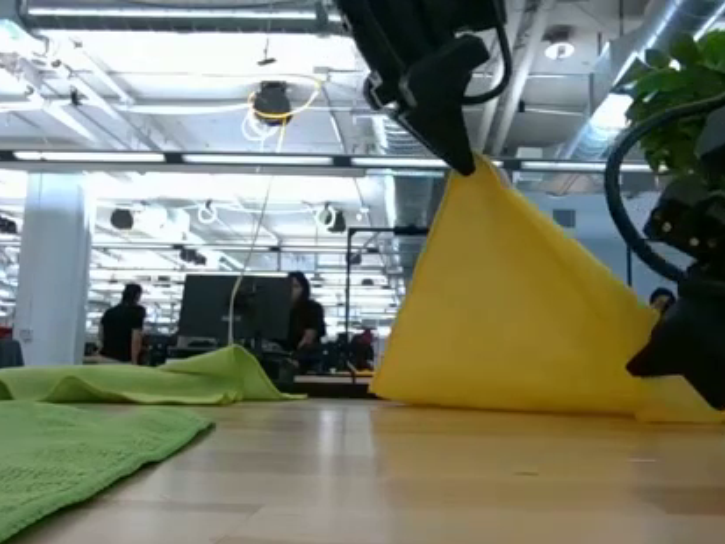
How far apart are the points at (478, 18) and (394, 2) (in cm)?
6.2
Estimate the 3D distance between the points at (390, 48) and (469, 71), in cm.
7.9
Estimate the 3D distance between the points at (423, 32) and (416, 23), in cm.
0.8
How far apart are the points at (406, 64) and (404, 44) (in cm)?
6.3
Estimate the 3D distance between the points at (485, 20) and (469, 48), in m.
0.081
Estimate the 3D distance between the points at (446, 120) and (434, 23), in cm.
6.8
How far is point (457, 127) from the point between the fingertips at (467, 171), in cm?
4.0
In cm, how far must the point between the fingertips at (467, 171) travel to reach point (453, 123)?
4.3
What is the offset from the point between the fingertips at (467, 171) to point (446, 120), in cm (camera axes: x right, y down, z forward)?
-1.9, -3.1, -3.0
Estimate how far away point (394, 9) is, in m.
0.393
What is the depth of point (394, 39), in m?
0.400
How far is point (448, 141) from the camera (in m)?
0.446
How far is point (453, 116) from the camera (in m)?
0.438
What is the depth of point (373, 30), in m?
0.399
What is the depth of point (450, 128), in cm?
44.3
